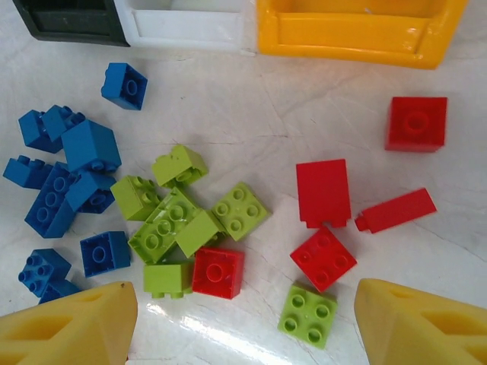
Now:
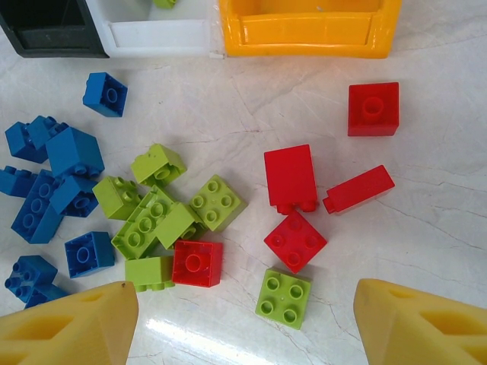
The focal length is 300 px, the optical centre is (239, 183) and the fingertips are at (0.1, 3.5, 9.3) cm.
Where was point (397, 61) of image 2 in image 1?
[443, 72]
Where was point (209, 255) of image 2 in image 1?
[232, 267]
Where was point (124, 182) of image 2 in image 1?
[143, 181]
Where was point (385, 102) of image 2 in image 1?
[431, 118]
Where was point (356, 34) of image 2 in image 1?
[405, 41]
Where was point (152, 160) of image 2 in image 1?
[175, 162]
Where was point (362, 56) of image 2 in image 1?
[408, 65]
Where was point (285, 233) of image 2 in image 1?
[313, 249]
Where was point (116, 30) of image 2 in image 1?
[139, 19]
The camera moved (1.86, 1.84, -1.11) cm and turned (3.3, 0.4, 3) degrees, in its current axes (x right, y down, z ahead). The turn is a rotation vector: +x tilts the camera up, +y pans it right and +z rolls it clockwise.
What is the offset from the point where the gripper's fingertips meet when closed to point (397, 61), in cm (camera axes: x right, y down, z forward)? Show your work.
In image 1: (443, 72)
Lens distortion: small
Corrected for the turn = (443, 72) rotated by (-3.3, -0.4, -3) degrees = (430, 82)
Shift in x = 430 - 397 = 33 px
Pixels from centre = 430 - 239 = 191 px
Depth = (focal length × move right - pixels from centre × move ahead) / shift = (300 × 1.86 - 191 × (-1.11)) / 33 = (558 - (-212.01)) / 33 = 770.01 / 33 = 23.3 cm
Right of the camera ≈ 12.4 cm
Down from the camera ≈ -9.6 cm
From the fingertips = (right, down, depth) - fingertips = (12.4, -9.6, 23.3) - (0.1, 3.5, 9.3) = (12.3, -13.1, 14.0) cm
Between the fingers? no
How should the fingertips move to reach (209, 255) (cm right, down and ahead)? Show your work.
In image 1: (232, 267)
Lens distortion: small
Corrected for the turn = (232, 267) rotated by (-3.3, -0.4, -3) degrees = (235, 286)
Shift in y = 286 - 255 = 31 px
Pixels from centre = 286 - 183 = 103 px
Depth = (focal length × move down - pixels from centre × move ahead) / shift = (300 × 1.84 - 103 × (-1.11)) / 31 = (552 - (-114.33)) / 31 = 666.33 / 31 = 21.5 cm
Right of the camera = (x - centre x) × depth / focal length = (209 - 239) × 21.5 / 300 = -2.1 cm
Down from the camera = (y - centre y) × depth / focal length = (255 - 183) × 21.5 / 300 = 5.2 cm
From the fingertips = (right, down, depth) - fingertips = (-2.1, 5.2, 21.5) - (0.1, 3.5, 9.3) = (-2.2, 1.7, 12.2) cm
Between the fingers? no
